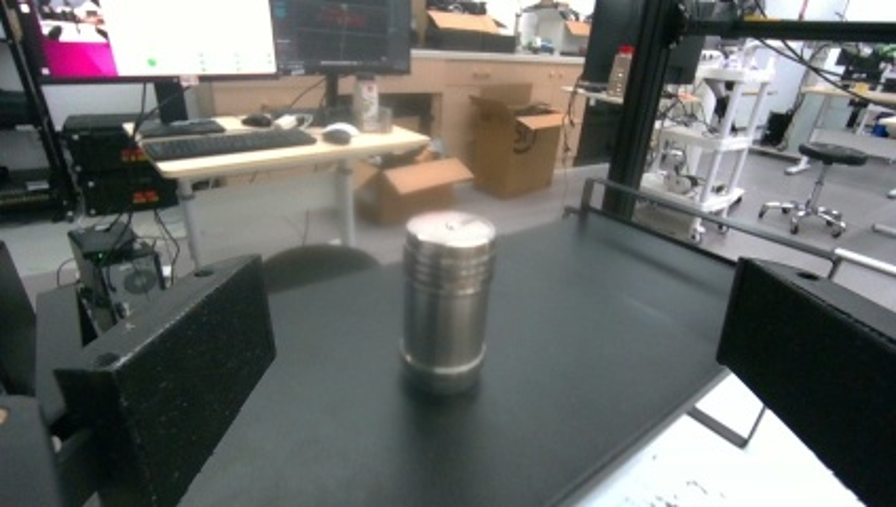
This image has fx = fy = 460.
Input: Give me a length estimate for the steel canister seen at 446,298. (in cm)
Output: 8.5
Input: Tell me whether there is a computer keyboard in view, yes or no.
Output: Yes, on the desk.
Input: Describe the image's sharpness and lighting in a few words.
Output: Brightly lit but slightly blurry.
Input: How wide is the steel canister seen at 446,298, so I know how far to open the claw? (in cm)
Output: 3.7
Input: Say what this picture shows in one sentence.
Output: A shiny metal canister stands on a dark surface between two black gripper jaws, with desks, monitors and cardboard boxes in a cluttered room behind it.
